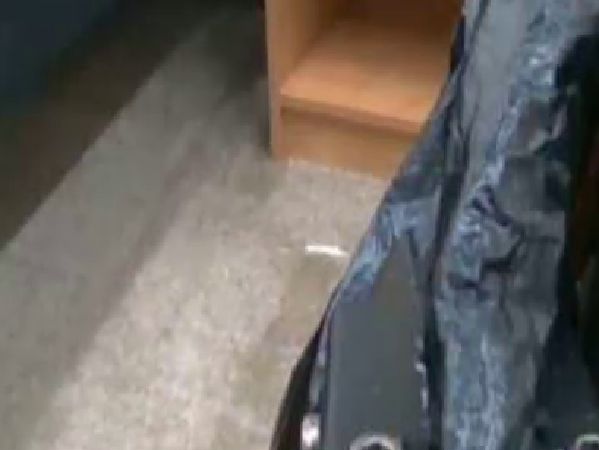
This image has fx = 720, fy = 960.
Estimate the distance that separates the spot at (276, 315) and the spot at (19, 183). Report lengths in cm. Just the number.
36.0
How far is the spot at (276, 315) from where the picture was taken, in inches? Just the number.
28.4
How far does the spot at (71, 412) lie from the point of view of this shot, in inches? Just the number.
25.5
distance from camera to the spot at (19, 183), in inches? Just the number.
34.7
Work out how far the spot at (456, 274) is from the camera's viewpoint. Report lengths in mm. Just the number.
98
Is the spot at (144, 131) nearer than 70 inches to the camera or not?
yes
